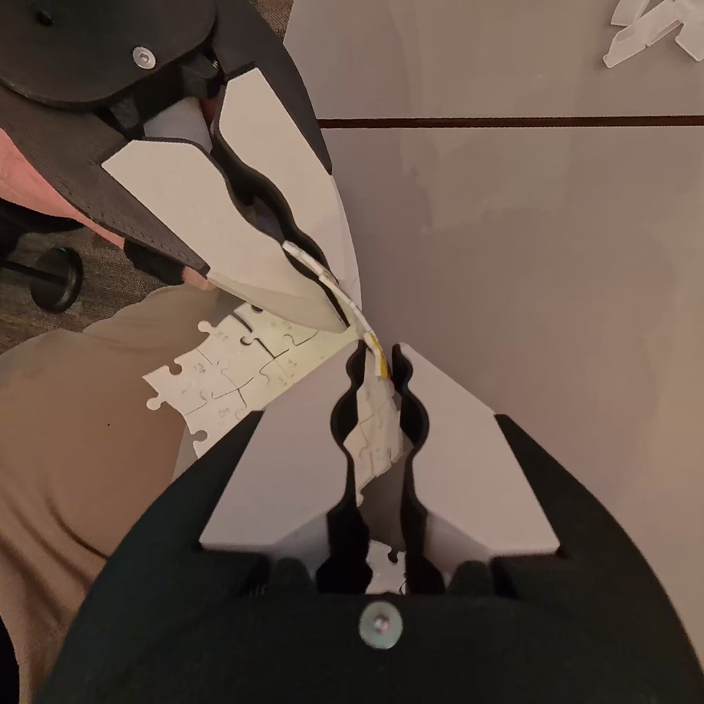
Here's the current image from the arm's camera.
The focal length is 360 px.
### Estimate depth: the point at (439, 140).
~7.3 inches

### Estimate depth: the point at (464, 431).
~3.4 inches

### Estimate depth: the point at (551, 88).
~7.1 inches

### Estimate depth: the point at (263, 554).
~2.4 inches

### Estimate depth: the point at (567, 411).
~5.6 inches

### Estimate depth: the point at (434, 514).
~2.6 inches

